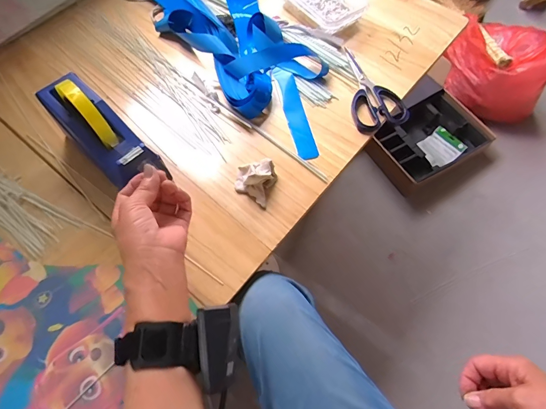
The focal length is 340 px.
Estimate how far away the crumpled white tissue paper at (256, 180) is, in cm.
53.7
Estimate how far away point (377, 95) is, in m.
0.624
